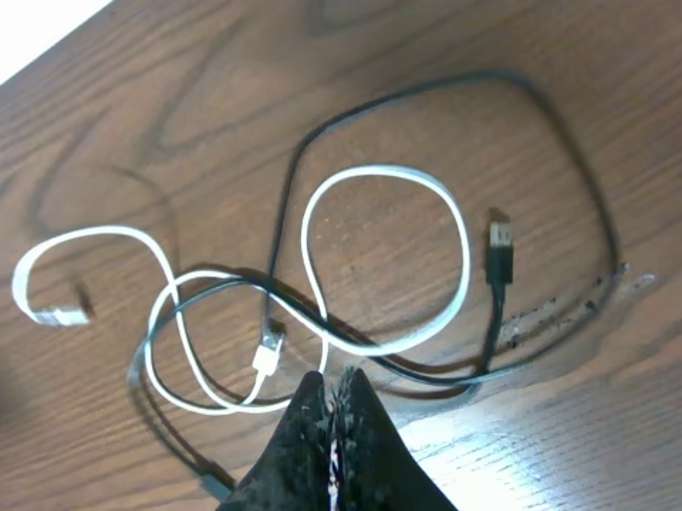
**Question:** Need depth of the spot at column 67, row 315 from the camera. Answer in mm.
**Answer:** About 320 mm.

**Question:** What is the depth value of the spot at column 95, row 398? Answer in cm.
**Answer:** About 31.6 cm.

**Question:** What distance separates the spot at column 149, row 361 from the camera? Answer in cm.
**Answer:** About 30.6 cm.

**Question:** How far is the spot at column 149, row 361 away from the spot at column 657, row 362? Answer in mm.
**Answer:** About 299 mm.

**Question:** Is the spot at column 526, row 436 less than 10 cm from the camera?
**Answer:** No.

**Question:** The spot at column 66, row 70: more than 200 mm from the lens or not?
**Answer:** Yes.

